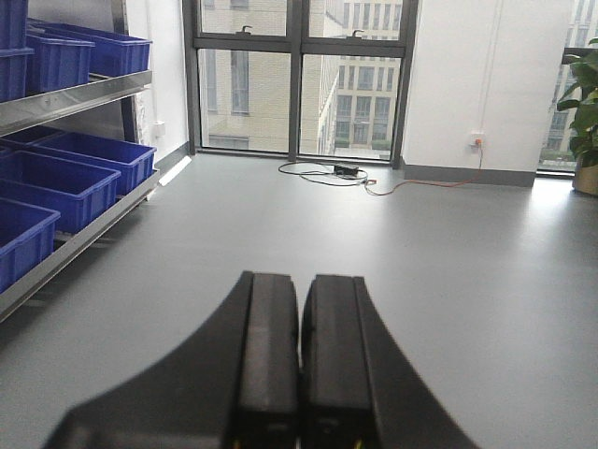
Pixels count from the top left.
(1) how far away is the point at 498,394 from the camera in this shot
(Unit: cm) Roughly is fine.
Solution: 134 centimetres
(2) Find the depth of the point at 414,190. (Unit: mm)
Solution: 3046 millimetres
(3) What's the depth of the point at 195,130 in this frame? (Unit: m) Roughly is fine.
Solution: 3.66 metres
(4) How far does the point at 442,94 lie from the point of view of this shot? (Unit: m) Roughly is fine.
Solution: 3.15 metres
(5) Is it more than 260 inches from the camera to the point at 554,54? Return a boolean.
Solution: False
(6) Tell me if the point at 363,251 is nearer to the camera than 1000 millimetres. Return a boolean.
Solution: False
